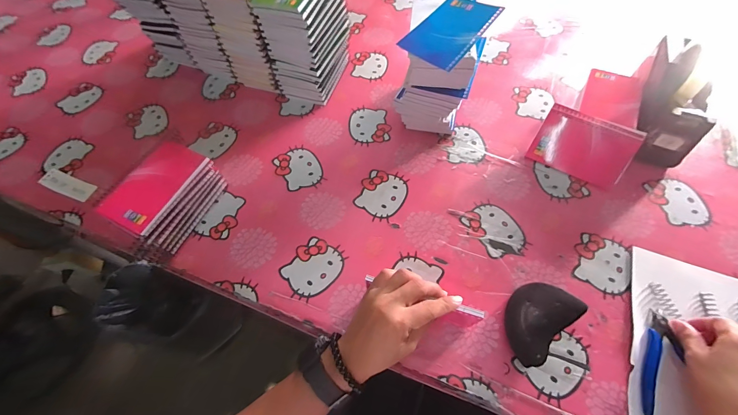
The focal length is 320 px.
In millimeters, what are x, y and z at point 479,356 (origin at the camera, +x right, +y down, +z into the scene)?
(134, 182, 385)

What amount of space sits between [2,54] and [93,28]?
0.600 ft

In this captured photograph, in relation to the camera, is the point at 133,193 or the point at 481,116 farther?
the point at 481,116

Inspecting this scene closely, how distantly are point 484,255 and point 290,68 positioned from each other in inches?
17.47

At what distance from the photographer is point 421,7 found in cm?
43.1

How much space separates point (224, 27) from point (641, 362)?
29.77 inches

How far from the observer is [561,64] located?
0.616 meters

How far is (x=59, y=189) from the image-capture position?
52.9cm

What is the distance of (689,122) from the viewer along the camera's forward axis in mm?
431

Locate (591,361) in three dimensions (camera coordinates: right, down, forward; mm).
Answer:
(265, 183, 376)

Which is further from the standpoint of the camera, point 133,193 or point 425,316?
point 133,193

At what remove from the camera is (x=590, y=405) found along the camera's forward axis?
1.168 feet

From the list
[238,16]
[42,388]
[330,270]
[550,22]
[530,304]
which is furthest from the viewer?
[42,388]

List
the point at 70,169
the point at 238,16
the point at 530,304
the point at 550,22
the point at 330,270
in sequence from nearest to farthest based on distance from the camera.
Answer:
the point at 530,304 → the point at 330,270 → the point at 238,16 → the point at 70,169 → the point at 550,22

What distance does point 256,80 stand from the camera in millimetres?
599

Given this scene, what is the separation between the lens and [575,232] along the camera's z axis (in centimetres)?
45.1

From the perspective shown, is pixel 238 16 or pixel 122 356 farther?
pixel 122 356

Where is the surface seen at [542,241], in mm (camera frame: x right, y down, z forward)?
(246, 49, 447)

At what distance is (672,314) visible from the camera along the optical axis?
380mm

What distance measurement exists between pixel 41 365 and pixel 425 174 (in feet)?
4.844

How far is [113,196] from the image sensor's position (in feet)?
1.366

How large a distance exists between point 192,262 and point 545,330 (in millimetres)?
474

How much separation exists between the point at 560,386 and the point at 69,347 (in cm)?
154.5
